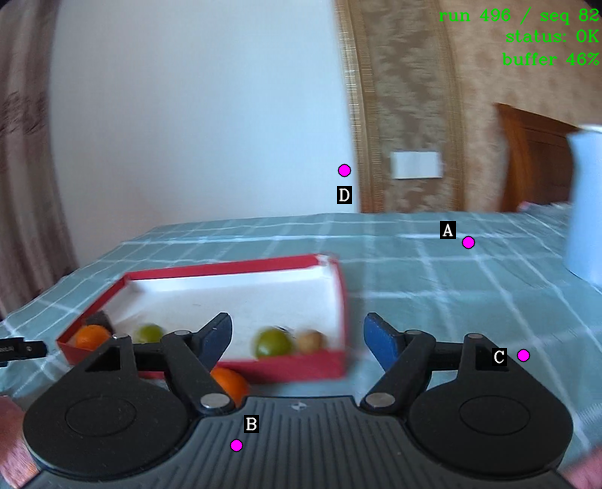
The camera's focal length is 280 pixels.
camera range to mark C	181 mm
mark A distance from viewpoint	427 mm
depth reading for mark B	42 mm
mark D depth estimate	912 mm
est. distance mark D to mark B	937 mm
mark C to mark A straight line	285 mm
